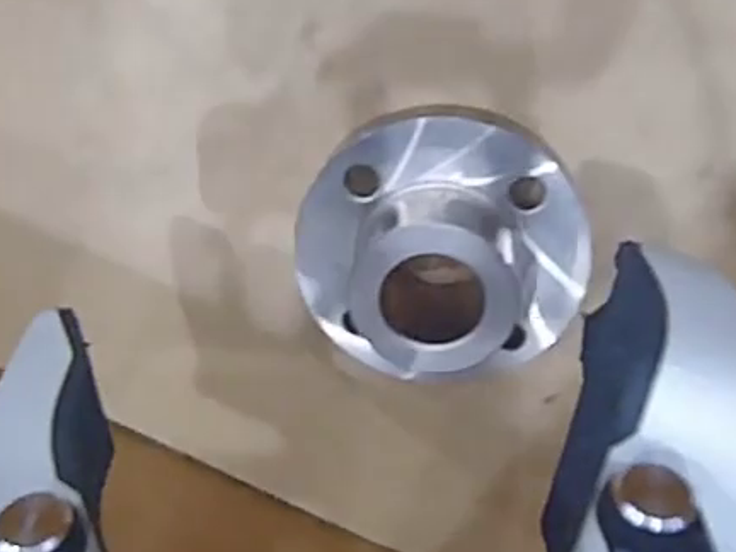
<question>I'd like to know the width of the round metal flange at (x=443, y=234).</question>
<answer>2.2in</answer>
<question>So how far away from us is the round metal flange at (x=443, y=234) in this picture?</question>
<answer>5.4in</answer>
